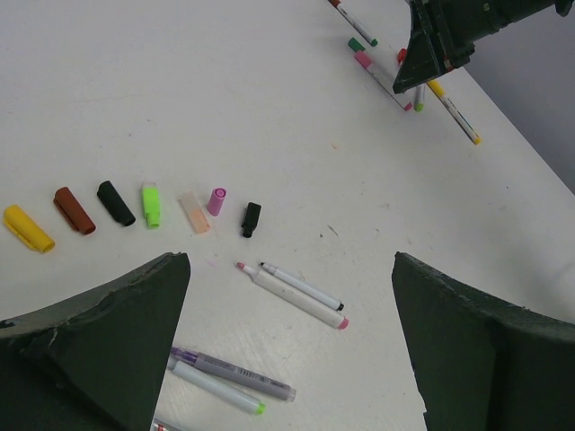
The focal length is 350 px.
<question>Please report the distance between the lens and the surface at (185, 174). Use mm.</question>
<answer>Around 336 millimeters.</answer>
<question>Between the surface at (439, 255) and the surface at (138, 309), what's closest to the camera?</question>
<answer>The surface at (138, 309).</answer>
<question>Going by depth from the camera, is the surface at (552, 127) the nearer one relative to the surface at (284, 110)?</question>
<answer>No.</answer>
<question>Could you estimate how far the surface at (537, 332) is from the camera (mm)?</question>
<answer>Around 68 millimeters.</answer>
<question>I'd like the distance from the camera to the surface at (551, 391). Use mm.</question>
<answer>Around 58 millimeters.</answer>
